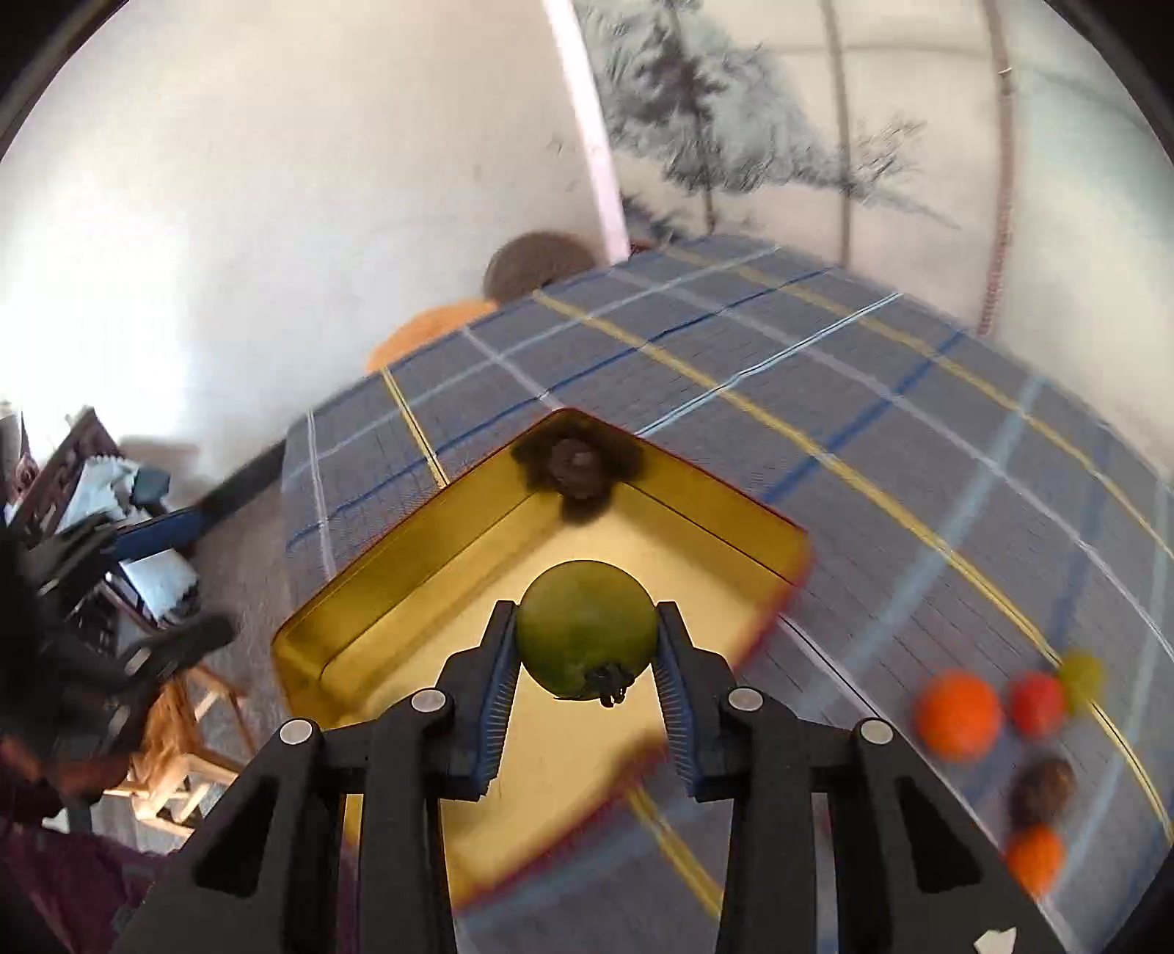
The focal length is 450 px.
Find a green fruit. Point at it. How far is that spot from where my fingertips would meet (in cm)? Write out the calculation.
Where the fingertips would meet: at (588, 623), depth ≈ 12.9 cm
Green fruit: at (585, 617), depth ≈ 9.8 cm
Ahead = object depth - fingertip depth = 9.8 - 12.9 = -3.1 cm
Right of the fingertips ≈ -0.1 cm
Down from the fingertips ≈ -1.0 cm
Total distance = sqrt(ahead^2 + right^2 + down^2) = sqrt((-3.1)^2 + (-0.1)^2 + (-1.0)^2) = 3.3 cm
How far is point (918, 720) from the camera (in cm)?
14.2
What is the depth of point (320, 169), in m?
0.997
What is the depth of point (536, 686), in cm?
21.1
